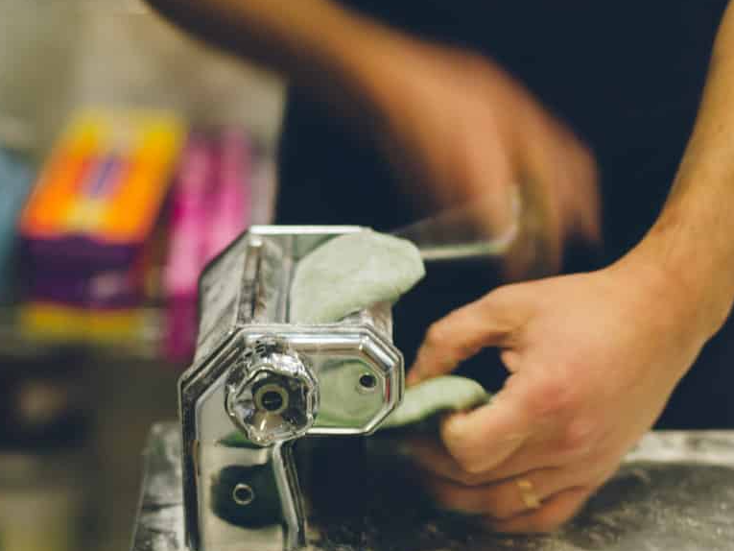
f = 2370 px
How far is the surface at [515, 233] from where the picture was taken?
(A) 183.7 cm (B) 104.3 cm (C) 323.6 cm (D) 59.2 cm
B
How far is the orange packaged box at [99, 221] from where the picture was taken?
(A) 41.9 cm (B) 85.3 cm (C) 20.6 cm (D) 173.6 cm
D
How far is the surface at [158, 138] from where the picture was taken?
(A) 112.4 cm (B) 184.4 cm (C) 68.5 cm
B
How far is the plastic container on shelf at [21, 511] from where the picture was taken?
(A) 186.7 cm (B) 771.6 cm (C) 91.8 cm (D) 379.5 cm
A
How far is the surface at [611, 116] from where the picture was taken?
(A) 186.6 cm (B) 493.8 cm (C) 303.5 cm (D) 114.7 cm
D
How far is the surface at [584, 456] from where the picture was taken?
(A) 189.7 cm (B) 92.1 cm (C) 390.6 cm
B
